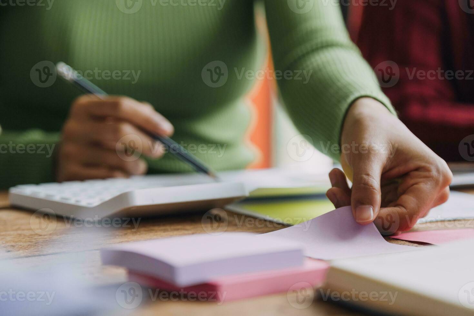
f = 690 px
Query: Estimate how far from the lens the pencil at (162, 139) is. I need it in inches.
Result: 24.1 in
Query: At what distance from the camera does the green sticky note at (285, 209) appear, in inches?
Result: 19.7 in
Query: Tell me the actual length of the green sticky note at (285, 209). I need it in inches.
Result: 3.0 in
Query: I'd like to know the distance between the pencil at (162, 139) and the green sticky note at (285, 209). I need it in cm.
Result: 16.0 cm
